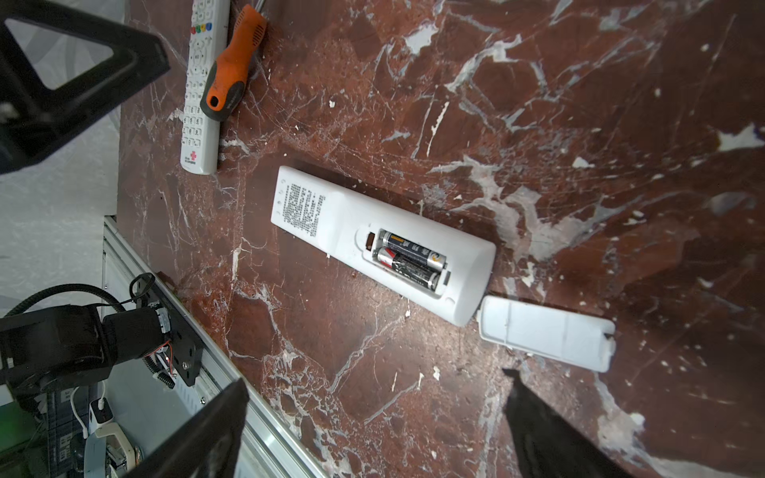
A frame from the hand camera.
If you swept your gaze across the photo from one side edge to the other, which edge, left or right, should you start from to reach the white remote as early as possible?
Answer: left
Starting at the middle of the photo, does the path to the white remote head towards or away from the left border?
Answer: towards
